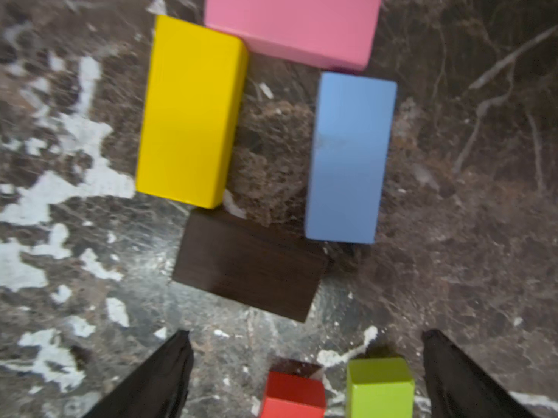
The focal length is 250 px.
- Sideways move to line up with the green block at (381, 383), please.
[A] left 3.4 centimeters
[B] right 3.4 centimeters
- [B] right 3.4 centimeters
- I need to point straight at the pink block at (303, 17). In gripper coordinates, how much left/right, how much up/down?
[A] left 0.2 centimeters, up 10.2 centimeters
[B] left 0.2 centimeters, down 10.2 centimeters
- [A] left 0.2 centimeters, up 10.2 centimeters
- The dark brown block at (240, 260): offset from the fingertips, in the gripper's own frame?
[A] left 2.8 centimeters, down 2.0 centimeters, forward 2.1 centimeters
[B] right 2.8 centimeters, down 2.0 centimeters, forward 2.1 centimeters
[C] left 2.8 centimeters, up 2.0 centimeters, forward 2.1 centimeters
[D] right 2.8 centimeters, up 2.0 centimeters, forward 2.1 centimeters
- [C] left 2.8 centimeters, up 2.0 centimeters, forward 2.1 centimeters
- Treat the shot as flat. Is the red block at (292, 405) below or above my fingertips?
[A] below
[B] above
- [A] below
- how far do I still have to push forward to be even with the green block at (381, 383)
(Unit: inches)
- 0.4 inches
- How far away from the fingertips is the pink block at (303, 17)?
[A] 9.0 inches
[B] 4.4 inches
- [B] 4.4 inches
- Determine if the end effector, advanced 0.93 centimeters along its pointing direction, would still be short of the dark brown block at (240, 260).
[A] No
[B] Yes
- [B] Yes
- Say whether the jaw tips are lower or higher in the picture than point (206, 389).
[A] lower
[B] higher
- [B] higher
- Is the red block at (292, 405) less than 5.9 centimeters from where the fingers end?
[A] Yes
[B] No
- [A] Yes
